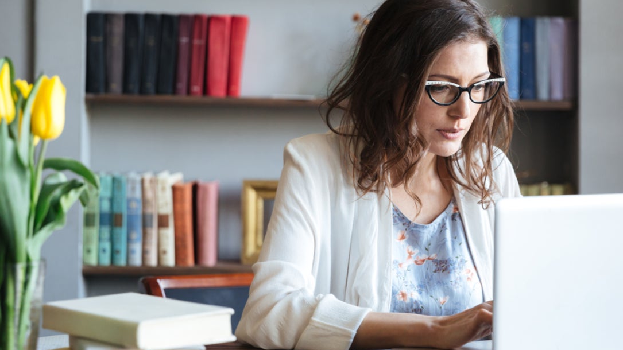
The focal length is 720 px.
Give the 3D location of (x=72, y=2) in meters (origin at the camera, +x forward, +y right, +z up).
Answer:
(2.60, -0.86, 0.62)

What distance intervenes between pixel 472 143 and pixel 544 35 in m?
1.18

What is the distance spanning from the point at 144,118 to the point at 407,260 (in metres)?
1.59

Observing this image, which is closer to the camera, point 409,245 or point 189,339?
point 189,339

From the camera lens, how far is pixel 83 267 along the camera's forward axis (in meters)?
2.63

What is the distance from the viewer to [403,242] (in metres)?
1.56

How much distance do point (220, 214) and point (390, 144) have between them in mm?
1418

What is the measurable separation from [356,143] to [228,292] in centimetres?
65

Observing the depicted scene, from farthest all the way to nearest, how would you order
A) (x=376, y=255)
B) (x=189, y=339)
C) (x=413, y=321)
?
(x=376, y=255), (x=413, y=321), (x=189, y=339)

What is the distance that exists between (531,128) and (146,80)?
1.53 meters

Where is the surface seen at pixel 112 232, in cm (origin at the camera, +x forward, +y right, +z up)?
(260, -72, -21)

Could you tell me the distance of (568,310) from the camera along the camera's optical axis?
893 mm

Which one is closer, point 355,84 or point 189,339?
point 189,339

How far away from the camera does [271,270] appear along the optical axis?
1303 mm

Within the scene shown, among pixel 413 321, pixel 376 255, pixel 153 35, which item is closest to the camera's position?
pixel 413 321

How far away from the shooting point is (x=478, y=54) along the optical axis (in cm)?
149

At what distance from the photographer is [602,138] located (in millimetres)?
2678

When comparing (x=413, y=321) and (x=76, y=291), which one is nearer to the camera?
(x=413, y=321)

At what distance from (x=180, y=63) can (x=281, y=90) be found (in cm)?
43

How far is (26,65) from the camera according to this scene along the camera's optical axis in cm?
264

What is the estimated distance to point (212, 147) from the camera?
2848 mm

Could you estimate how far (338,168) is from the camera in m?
1.54

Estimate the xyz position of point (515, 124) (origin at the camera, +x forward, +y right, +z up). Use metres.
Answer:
(2.72, 0.78, 0.19)
